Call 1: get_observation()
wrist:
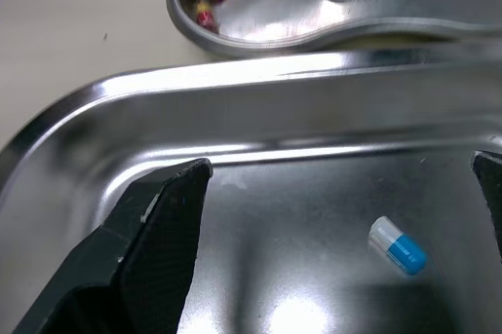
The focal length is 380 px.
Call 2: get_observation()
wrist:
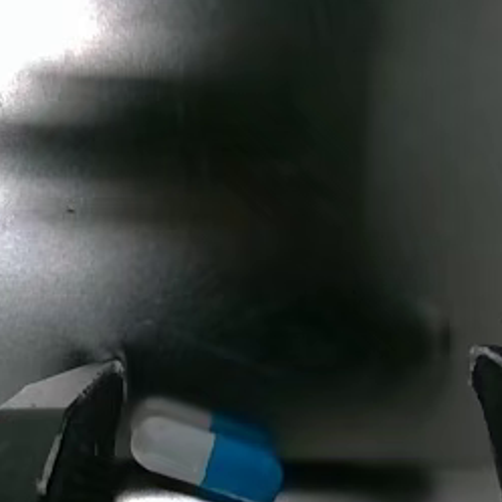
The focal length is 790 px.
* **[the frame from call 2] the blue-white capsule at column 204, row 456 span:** 0.021 m
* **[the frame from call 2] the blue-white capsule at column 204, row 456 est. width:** 0.010 m
